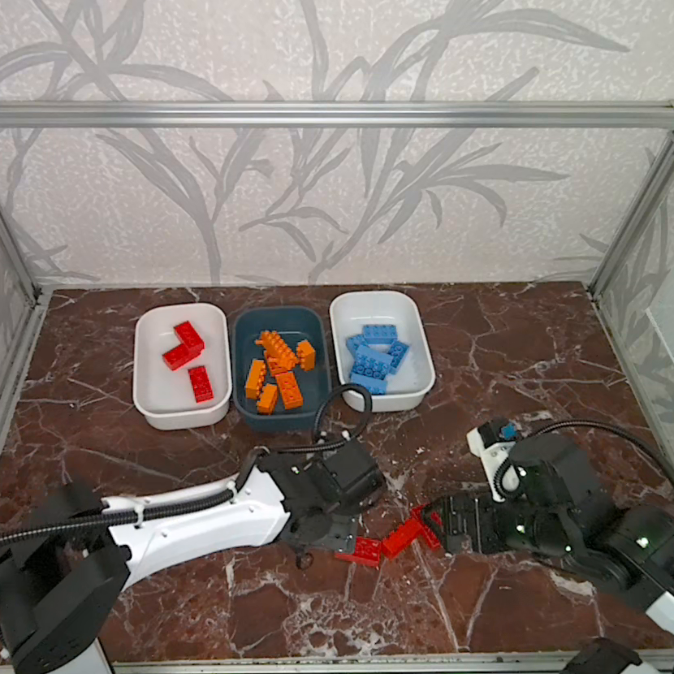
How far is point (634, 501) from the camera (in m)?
0.938
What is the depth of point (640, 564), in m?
0.502
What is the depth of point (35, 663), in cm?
44.2
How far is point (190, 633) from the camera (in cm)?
81.6
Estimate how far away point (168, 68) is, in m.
0.922
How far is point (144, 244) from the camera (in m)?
1.186
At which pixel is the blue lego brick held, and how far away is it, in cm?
(373, 334), 113.2 cm
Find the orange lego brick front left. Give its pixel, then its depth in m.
(291, 391), 1.046 m
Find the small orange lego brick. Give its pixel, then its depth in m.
(304, 354), 1.069 m
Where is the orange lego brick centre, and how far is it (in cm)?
(265, 405), 101.5 cm
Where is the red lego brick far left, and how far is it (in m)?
(179, 356), 1.095 m
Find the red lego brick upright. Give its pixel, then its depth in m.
(191, 347), 1.091 m
